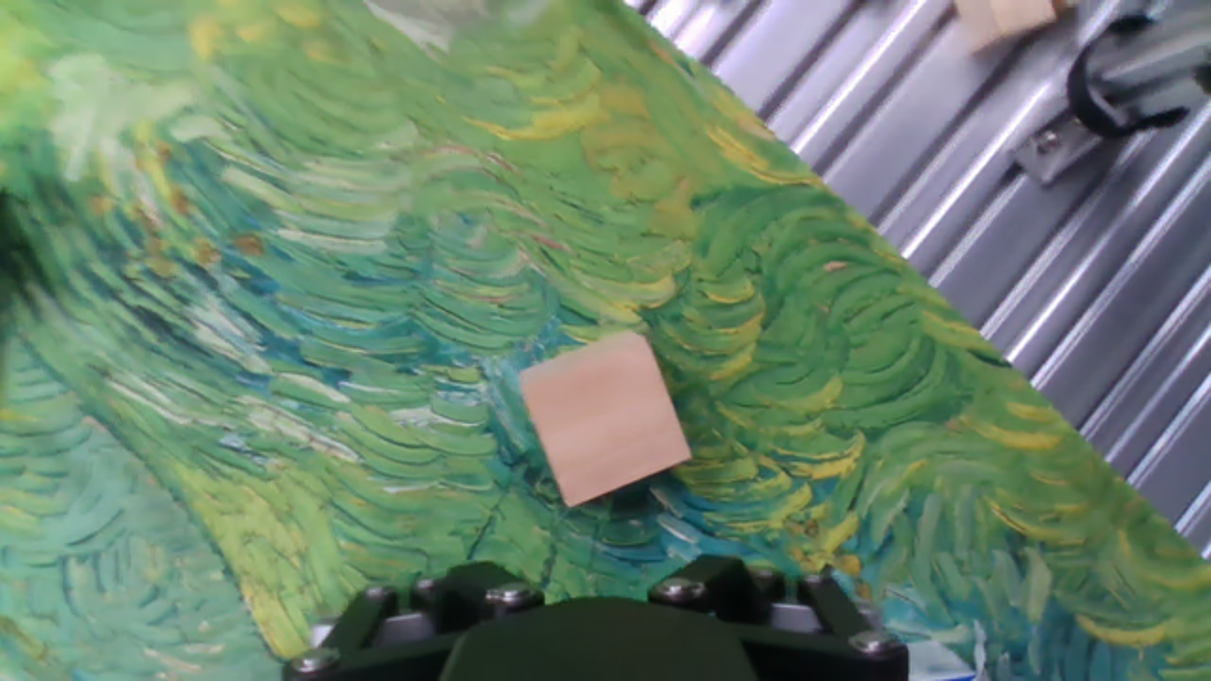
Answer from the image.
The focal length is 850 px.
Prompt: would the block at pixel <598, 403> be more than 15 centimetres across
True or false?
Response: False.

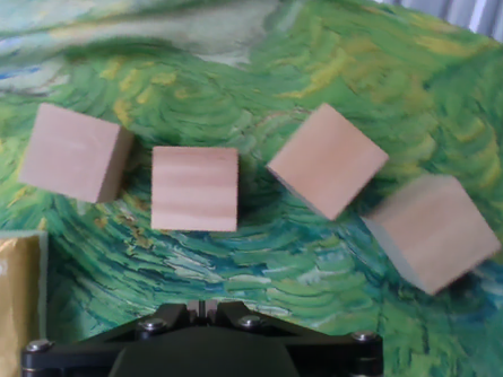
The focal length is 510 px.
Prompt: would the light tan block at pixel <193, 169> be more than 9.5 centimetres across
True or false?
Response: False.

